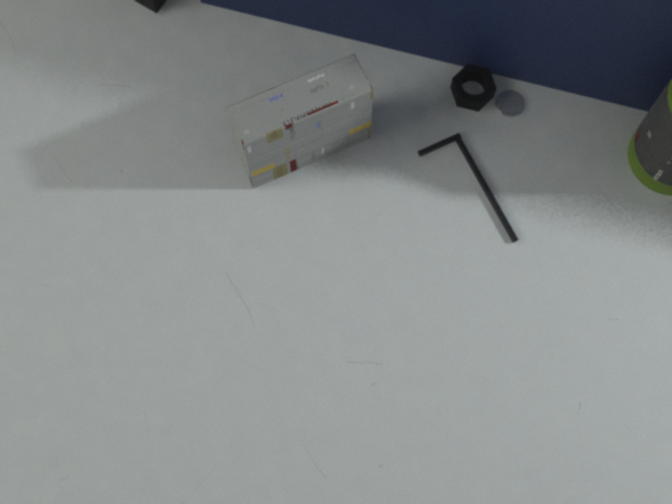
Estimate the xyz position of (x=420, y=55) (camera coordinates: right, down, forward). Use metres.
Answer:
(0.057, -0.132, 0.659)

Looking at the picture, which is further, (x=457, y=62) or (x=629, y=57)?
(x=457, y=62)

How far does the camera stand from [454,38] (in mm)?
627

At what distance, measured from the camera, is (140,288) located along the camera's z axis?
0.612 metres

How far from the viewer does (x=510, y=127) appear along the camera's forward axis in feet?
2.114

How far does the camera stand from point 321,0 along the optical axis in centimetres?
62.8

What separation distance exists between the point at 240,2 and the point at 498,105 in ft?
0.610

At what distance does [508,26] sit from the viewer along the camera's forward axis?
59.7 cm

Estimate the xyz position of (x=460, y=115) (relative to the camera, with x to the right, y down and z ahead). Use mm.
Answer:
(82, -90, 647)

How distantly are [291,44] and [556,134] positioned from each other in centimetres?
18.7

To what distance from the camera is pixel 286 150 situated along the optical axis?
0.599m

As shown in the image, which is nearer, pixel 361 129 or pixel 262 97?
pixel 262 97

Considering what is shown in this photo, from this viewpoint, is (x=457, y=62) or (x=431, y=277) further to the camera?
(x=457, y=62)

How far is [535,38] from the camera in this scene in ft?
1.974

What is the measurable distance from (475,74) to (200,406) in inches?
10.94

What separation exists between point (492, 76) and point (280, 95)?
0.152 m

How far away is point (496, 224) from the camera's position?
0.624 metres
